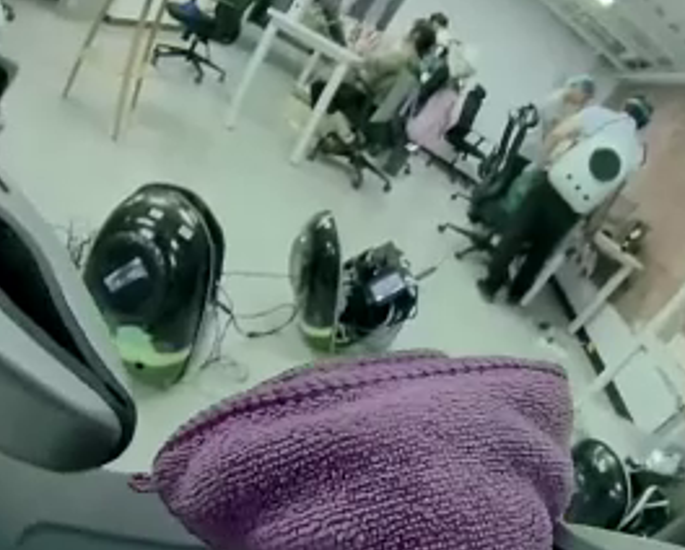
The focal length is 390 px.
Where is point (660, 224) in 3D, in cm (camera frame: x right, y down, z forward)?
(235.1, -48.3, 235.0)

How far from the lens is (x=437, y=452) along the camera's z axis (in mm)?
71

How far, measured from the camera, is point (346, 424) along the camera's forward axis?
8.1 centimetres

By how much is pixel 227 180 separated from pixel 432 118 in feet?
4.661

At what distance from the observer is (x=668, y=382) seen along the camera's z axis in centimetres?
161.3

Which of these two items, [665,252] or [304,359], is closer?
[304,359]

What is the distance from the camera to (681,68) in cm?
296.5

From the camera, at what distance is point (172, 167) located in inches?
77.02

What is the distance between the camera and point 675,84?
9.928ft

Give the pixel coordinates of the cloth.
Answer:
(380, 470)

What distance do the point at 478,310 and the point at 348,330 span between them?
1.169 metres

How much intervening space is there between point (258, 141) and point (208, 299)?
2.000 m

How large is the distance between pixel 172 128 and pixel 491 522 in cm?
260.4

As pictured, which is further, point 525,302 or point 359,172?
point 359,172

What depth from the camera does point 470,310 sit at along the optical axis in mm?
2140

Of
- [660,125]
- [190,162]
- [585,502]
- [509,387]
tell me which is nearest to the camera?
[509,387]

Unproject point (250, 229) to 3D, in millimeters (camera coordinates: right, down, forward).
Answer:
(-400, -196, 1830)

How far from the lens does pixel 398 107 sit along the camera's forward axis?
8.606ft
